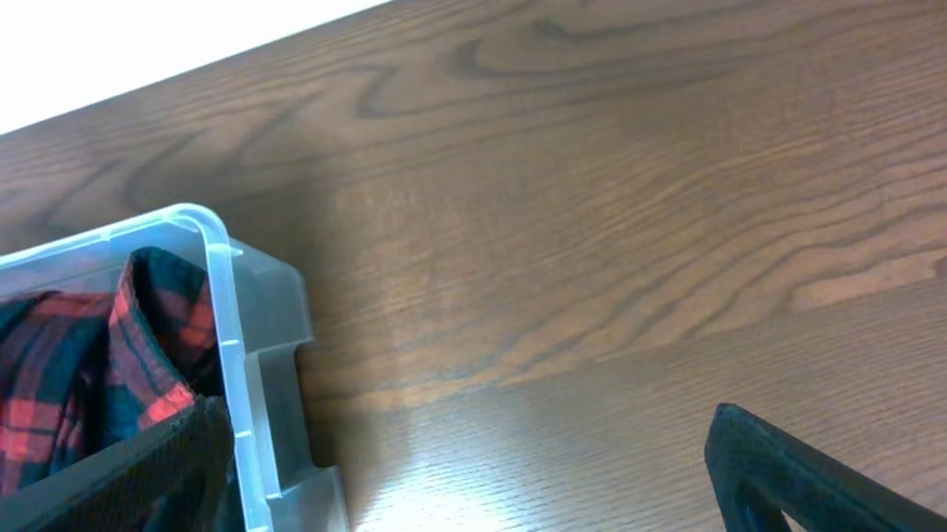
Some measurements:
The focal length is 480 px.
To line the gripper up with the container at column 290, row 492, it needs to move 4.3 inches left.
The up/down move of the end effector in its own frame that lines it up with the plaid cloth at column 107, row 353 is 3.2 inches down.
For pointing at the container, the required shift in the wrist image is down.
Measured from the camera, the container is 11.4 inches away.
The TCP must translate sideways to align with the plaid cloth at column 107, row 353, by 7.9 inches left.
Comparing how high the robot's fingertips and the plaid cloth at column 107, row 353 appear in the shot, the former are lower.
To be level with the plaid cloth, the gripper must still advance 5.7 inches.
